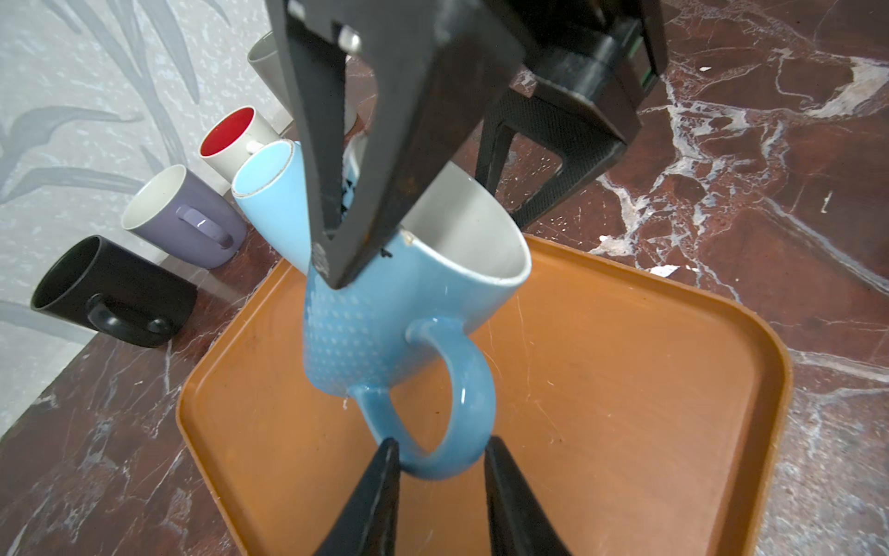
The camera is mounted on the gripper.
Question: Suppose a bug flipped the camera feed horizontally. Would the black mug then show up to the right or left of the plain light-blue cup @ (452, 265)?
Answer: right

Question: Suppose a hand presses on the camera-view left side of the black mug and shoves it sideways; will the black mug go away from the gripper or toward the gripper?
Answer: toward the gripper

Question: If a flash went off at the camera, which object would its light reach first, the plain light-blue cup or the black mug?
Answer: the plain light-blue cup

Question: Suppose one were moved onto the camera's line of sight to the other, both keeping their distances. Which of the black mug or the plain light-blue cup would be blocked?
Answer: the black mug

